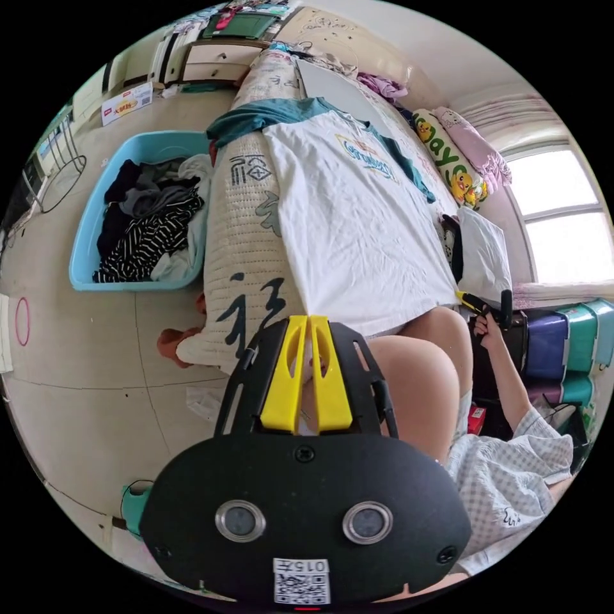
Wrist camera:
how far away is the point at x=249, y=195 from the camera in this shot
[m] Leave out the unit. 0.22
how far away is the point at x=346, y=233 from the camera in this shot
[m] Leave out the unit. 0.27
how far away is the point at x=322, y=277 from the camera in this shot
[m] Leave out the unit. 0.24
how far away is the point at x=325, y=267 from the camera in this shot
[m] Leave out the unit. 0.25
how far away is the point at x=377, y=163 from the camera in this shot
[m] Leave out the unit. 0.37
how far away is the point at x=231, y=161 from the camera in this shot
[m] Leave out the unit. 0.22
